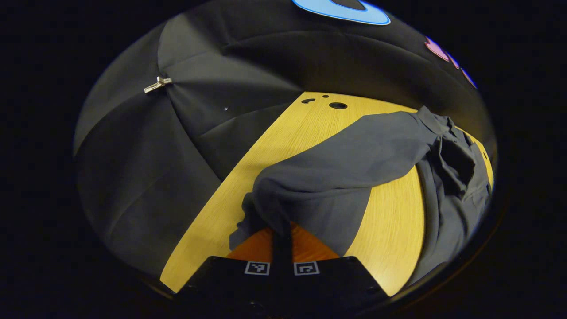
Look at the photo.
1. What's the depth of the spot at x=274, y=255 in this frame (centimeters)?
7.9
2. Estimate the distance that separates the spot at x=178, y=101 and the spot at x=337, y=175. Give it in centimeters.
51.2
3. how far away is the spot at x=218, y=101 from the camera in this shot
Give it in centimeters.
41.4
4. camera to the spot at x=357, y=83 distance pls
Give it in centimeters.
34.8
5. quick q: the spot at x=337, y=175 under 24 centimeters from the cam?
yes
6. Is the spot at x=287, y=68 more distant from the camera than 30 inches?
no
